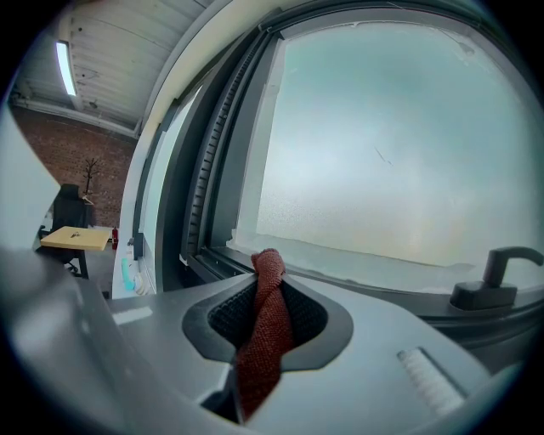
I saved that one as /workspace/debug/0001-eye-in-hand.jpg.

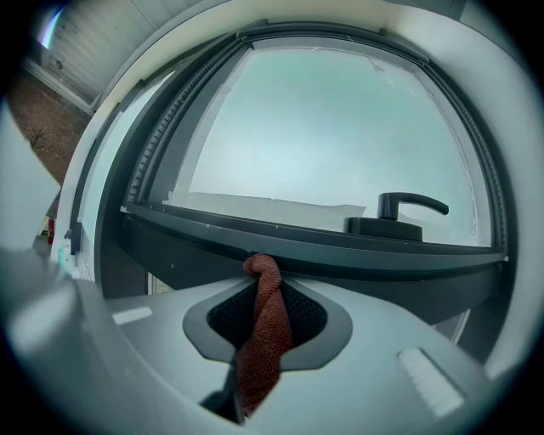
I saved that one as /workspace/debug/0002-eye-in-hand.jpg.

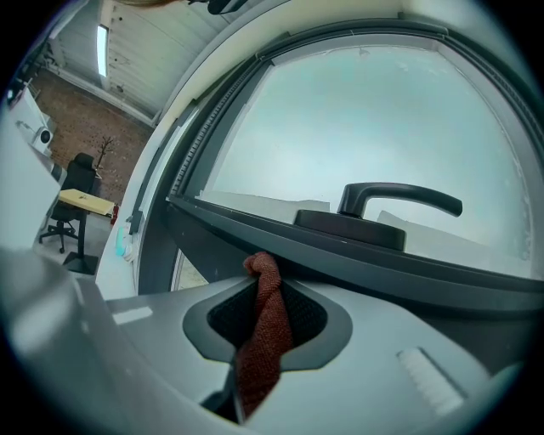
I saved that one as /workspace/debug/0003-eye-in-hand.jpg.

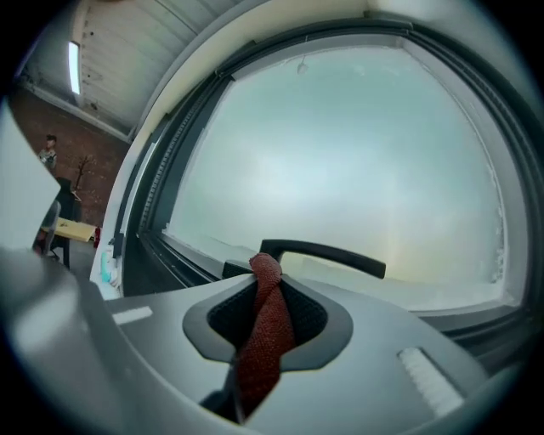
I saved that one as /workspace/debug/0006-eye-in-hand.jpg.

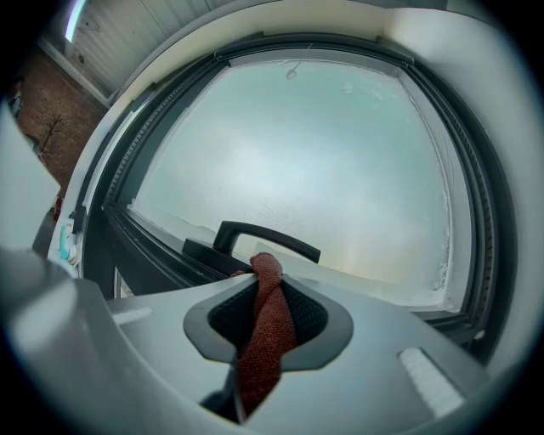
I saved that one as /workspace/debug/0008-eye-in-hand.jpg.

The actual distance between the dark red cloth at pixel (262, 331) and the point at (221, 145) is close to 30.0 cm.
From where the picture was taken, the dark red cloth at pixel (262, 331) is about 7.2 cm away.
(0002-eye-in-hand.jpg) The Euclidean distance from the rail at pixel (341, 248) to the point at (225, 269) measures 10.8 cm.
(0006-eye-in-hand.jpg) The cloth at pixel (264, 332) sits 7.1 cm from the camera.
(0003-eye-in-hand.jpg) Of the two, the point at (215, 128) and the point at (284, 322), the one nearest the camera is the point at (284, 322).
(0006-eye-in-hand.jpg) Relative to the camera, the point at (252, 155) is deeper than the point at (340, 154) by 8.0 cm.
